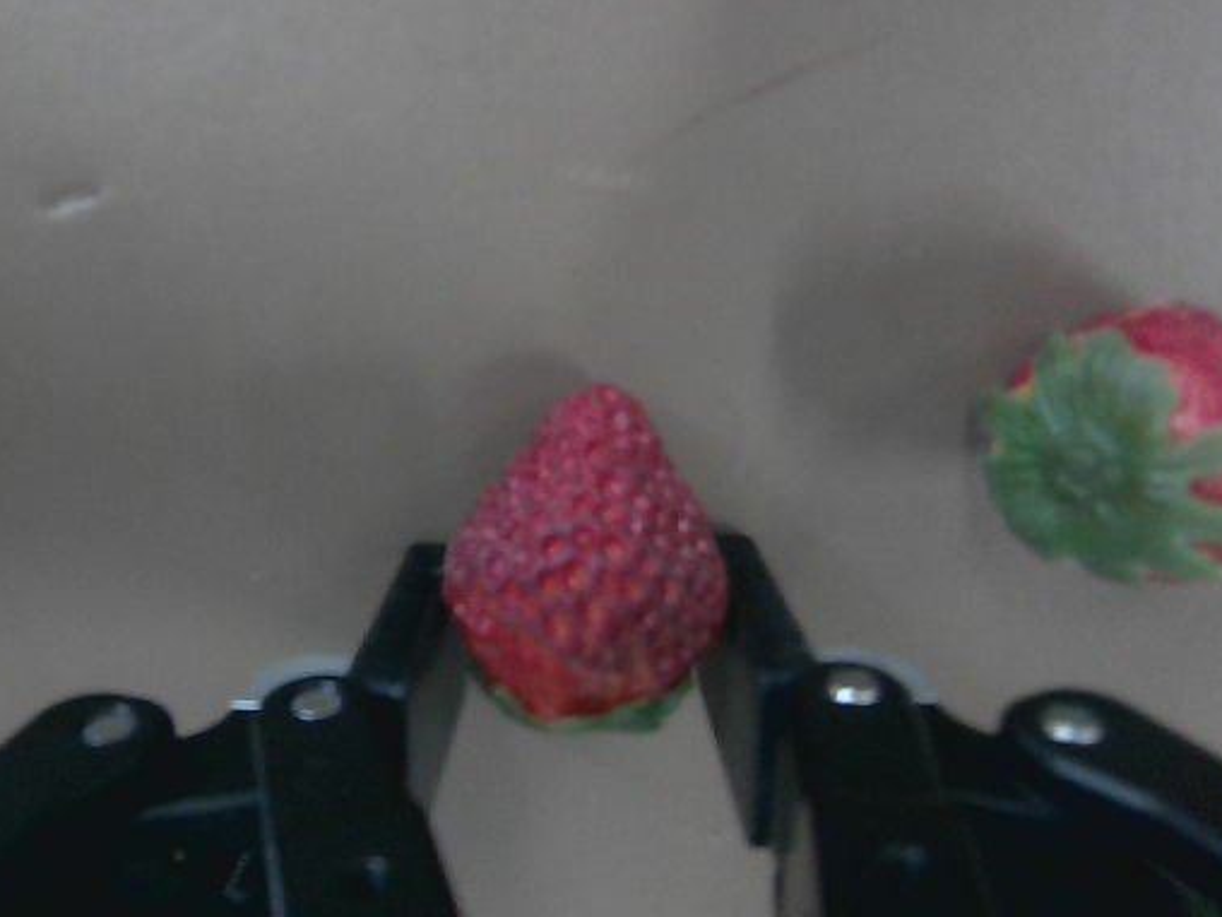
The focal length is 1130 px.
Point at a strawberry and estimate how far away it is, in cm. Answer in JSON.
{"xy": [585, 581], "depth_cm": 12.1}
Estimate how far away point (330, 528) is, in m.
0.146
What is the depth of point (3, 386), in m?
0.134
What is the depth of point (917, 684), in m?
0.156
